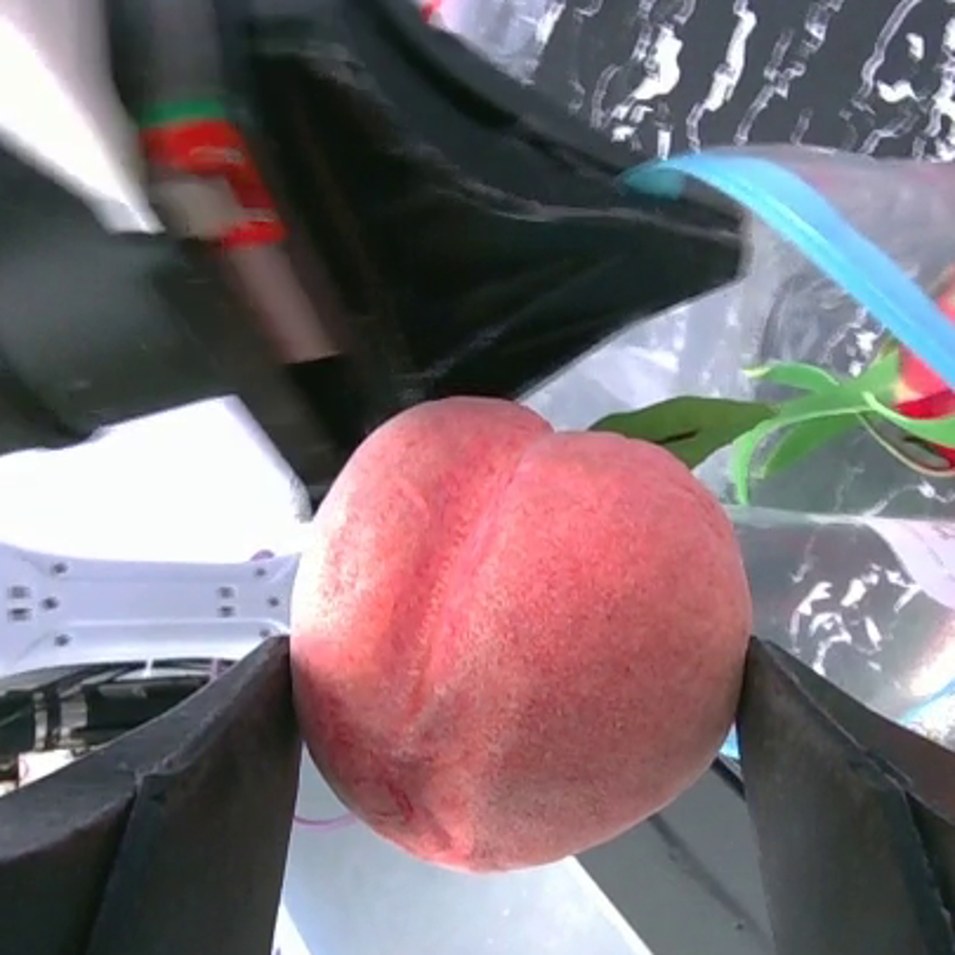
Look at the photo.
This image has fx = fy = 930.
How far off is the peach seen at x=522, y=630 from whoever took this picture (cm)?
11.9 cm

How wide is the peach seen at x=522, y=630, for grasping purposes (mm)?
65 mm

